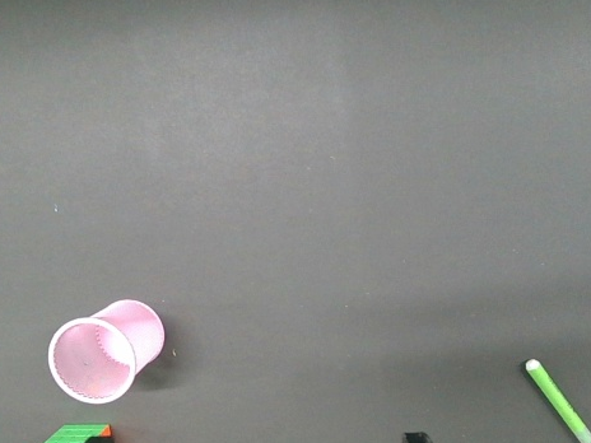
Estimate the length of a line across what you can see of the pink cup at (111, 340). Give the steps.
Real span ≈ 12.4 cm
Edge pixels: (63, 389), (146, 306)
Span in the image = √((146 - 63)² + (389 - 306)²) = 117 px
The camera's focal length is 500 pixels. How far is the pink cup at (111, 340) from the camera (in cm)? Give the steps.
Distance from the camera = focal length × real span / span in the image = 500 × 12.4 / 117 = 53.0 cm
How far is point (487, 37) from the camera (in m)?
0.486
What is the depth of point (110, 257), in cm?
56.7
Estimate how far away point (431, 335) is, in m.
0.550
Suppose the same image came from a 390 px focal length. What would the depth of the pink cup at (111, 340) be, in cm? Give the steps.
Distance from the camera = focal length × real span / span in the image = 390 × 12.4 / 117 = 41.3 cm
